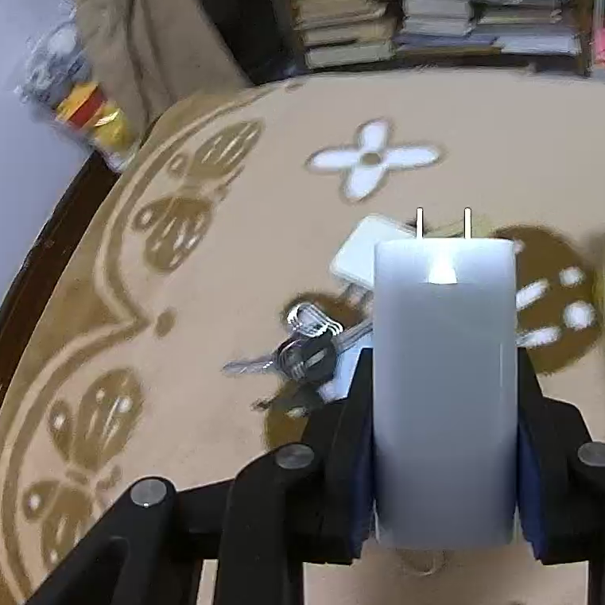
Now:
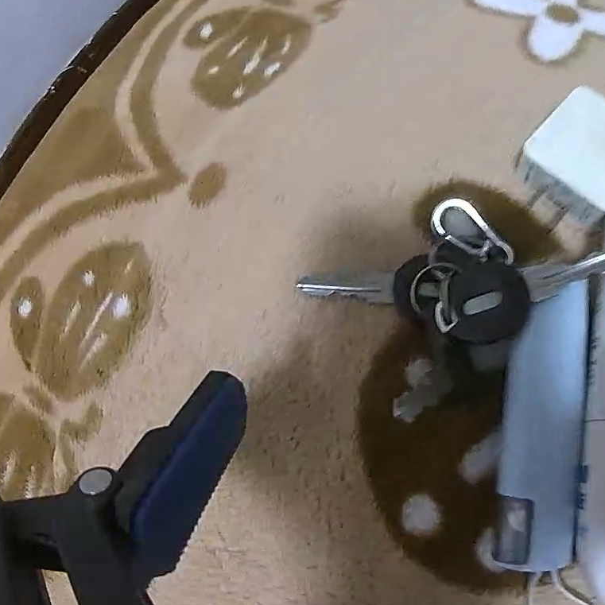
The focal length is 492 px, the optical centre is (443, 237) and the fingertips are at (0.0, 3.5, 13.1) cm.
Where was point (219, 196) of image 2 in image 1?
[173, 329]
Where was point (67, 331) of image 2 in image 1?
[91, 429]
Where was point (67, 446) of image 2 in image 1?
[101, 497]
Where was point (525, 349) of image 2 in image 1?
[340, 382]
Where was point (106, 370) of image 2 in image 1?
[121, 443]
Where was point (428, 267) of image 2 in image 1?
[288, 346]
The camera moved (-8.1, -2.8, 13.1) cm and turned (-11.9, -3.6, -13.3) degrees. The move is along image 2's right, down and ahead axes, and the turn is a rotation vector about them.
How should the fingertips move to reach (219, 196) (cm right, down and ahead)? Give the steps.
In image 1: (173, 329)
Lens distortion: too large to triangulate
Estimated depth ≈ 22.1 cm
Right of the camera ≈ -10.9 cm
Down from the camera ≈ -2.0 cm
Offset = (right, down, depth) − fingertips = (-10.9, -2.0, 22.1) − (0.0, 3.5, 13.1) = (-10.9, -5.5, 9.0) cm
Between the fingers? no
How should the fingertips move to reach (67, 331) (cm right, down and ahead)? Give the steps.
In image 1: (91, 429)
Lens distortion: too large to triangulate
Estimated depth ≈ 19.9 cm
Right of the camera ≈ -19.8 cm
Down from the camera ≈ 5.0 cm
Offset = (right, down, depth) − fingertips = (-19.8, 5.0, 19.9) − (0.0, 3.5, 13.1) = (-19.8, 1.5, 6.8) cm
Between the fingers? no
